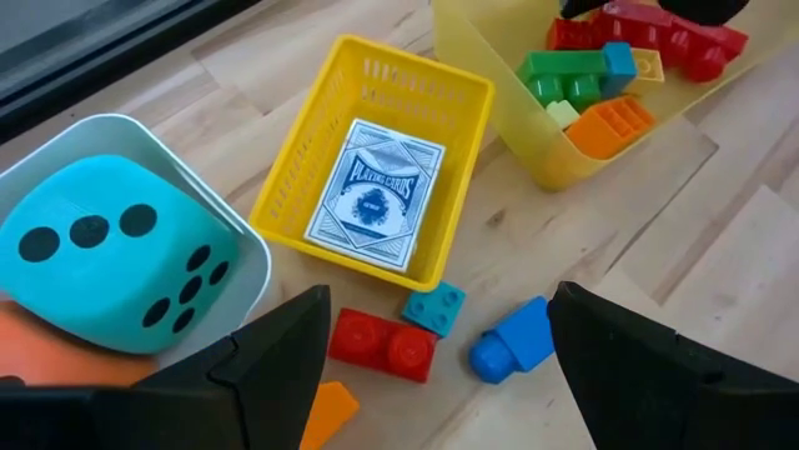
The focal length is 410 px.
Seen from the wrist camera, should the robot steer its gripper right or left to retreat from the teal die at (107,255)?
Right.
If the centre marker had to be moved to sit on the teal die at (107,255), should the marker go left or right?
Left.
